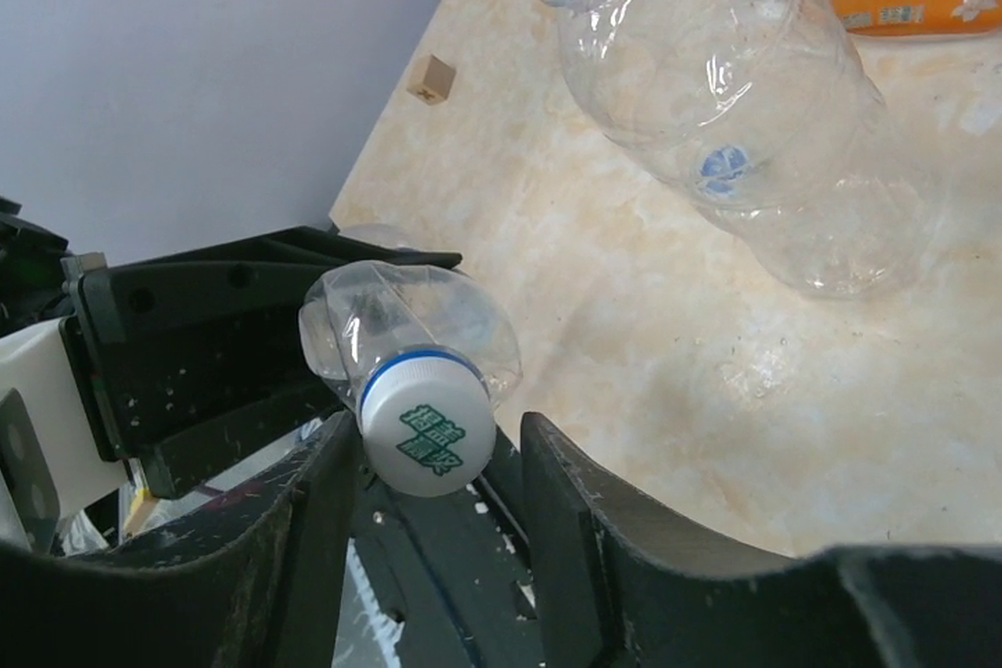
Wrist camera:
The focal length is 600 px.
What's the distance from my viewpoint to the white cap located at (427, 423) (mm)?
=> Its depth is about 130 millimeters.
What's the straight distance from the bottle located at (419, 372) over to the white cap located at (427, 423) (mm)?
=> Approximately 11 millimeters.
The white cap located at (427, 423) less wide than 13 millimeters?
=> No
